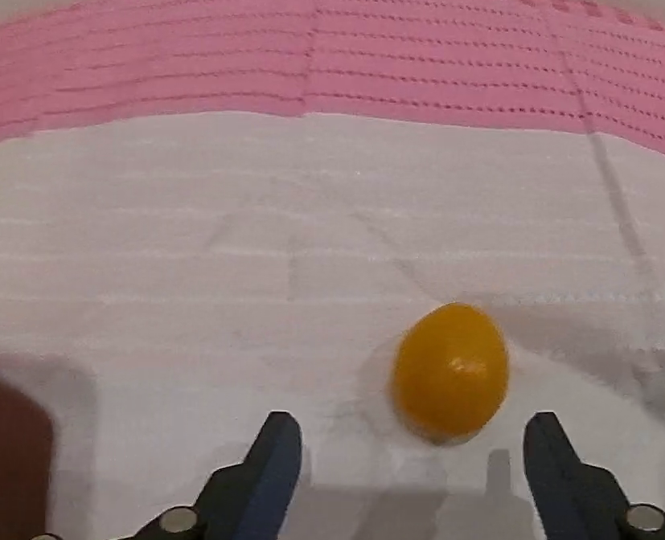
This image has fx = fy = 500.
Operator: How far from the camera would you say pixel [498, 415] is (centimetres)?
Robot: Roughly 15.0 cm.
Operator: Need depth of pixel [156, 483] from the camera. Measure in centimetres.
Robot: Somewhere near 14.3 cm.
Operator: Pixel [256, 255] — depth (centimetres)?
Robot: About 18.6 cm.
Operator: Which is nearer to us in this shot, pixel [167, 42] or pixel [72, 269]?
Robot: It's pixel [72, 269].
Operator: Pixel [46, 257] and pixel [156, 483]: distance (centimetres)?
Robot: About 11.0 cm apart.
